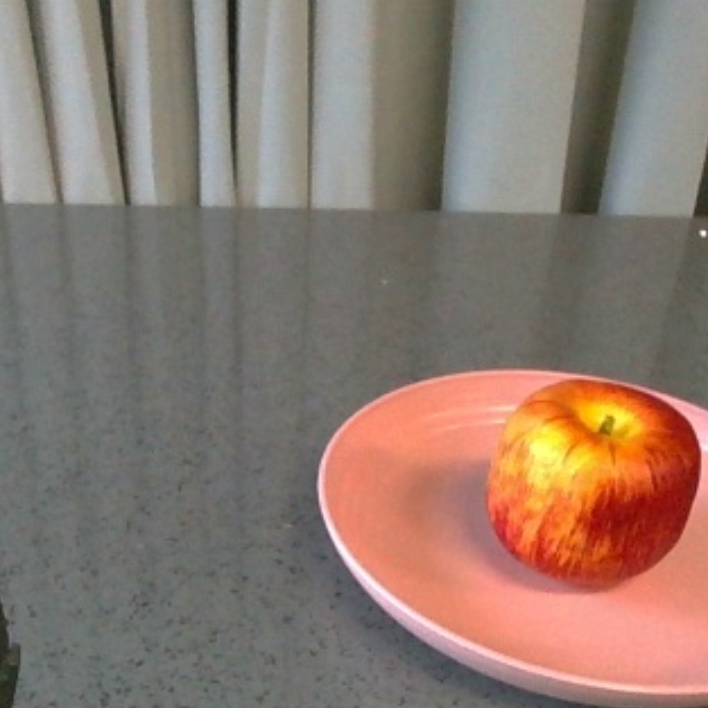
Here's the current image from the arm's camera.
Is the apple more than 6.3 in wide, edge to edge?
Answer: nope
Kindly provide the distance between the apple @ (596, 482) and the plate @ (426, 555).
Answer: 3.0 in
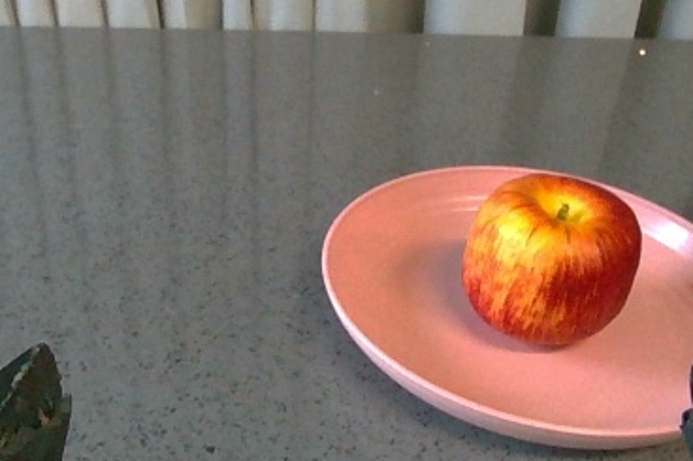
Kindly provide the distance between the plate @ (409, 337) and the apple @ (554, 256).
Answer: 3.0 in
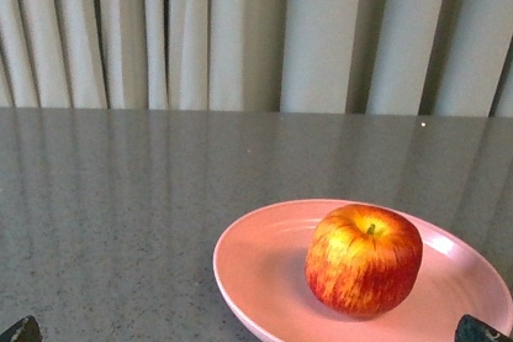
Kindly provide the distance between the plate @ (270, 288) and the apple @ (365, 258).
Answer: 3.2 in
